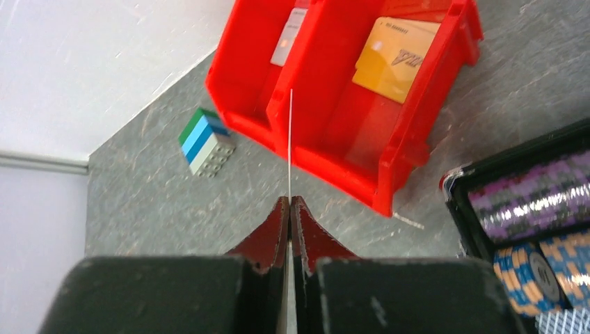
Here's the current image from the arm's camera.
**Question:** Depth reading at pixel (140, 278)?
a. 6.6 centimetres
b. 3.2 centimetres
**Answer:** b. 3.2 centimetres

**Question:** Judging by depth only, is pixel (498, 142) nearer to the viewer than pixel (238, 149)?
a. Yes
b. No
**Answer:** a. Yes

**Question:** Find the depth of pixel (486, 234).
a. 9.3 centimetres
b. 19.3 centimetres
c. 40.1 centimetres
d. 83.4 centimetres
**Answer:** b. 19.3 centimetres

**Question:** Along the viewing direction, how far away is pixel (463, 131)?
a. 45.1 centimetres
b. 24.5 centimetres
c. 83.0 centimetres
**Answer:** b. 24.5 centimetres

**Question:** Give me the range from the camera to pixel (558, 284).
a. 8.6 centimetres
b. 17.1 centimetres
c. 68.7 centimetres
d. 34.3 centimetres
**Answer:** b. 17.1 centimetres

